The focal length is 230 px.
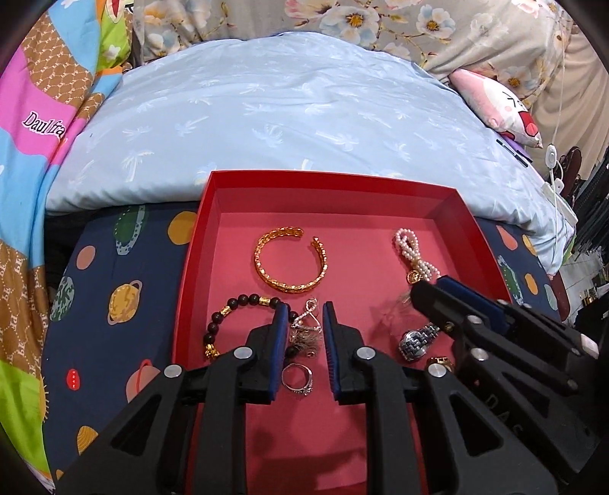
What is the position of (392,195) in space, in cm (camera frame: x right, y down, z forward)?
(8.3, -4.9, 20.7)

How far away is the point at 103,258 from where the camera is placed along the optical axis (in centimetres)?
16.6

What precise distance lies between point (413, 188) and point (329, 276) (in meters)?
0.116

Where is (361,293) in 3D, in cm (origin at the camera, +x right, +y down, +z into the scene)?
(4.5, 3.6, 17.9)

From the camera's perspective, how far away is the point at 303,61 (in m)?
0.487

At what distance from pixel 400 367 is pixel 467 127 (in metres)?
0.635

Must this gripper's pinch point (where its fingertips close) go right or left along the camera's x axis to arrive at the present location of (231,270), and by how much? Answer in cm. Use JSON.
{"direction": "left", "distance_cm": 5.7}

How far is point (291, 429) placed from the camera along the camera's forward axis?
4.62 inches

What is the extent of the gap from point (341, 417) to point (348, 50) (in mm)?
942

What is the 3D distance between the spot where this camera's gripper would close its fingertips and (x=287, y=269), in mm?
57

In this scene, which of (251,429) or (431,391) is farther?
(251,429)

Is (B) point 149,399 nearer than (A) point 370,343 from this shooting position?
Yes

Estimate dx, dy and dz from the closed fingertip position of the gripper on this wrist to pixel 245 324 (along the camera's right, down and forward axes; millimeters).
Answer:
(-41, 19, 24)

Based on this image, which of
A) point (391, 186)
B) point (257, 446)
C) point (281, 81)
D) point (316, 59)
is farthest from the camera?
point (316, 59)

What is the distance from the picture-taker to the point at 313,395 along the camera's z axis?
0.132 metres

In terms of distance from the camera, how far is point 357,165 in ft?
0.730

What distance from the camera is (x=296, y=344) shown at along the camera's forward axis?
149mm

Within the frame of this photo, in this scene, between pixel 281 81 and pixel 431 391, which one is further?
pixel 281 81

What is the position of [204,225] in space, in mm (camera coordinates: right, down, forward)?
(-71, -15, 156)

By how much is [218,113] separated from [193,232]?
20.5cm

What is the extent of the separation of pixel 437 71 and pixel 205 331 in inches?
43.97

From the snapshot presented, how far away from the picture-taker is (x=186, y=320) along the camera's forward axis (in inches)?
4.51

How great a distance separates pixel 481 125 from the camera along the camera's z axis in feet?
1.700

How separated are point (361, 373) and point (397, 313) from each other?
0.116 meters

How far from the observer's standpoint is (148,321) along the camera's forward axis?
144 millimetres

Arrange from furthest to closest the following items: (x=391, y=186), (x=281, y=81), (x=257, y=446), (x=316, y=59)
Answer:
(x=316, y=59), (x=281, y=81), (x=391, y=186), (x=257, y=446)

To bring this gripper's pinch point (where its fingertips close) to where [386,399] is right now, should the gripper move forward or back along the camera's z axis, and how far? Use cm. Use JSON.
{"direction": "back", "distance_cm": 7.6}
